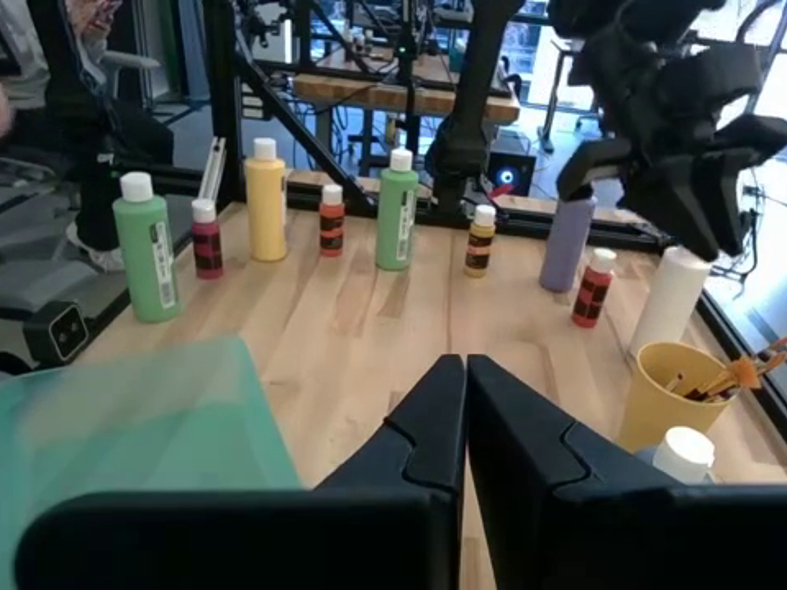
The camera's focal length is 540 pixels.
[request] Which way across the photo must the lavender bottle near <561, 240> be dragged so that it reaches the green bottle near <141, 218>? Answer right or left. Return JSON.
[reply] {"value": "left"}
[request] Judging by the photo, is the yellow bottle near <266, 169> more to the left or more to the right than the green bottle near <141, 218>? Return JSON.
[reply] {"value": "right"}
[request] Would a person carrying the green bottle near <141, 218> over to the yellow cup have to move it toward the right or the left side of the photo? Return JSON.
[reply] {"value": "right"}
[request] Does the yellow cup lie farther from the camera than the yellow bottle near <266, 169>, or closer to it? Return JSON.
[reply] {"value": "closer"}
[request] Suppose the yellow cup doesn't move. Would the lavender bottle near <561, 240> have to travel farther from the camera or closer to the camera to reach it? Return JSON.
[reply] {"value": "closer"}
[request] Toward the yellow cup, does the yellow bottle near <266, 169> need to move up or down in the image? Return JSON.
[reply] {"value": "down"}
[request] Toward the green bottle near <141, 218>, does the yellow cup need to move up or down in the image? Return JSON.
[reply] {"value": "up"}
